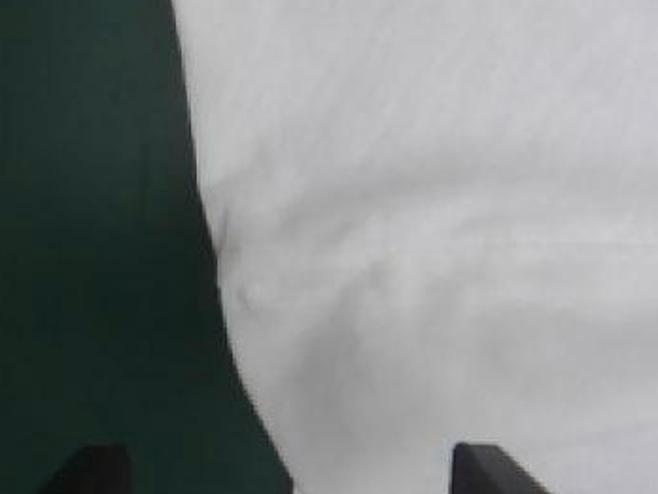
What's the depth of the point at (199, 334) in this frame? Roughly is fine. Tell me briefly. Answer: Roughly 0.16 meters.
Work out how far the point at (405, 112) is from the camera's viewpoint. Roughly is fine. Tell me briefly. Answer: Around 0.15 meters.
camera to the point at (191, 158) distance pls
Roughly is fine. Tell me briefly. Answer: Around 0.15 meters.
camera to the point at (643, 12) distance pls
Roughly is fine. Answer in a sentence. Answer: That's 0.15 meters.
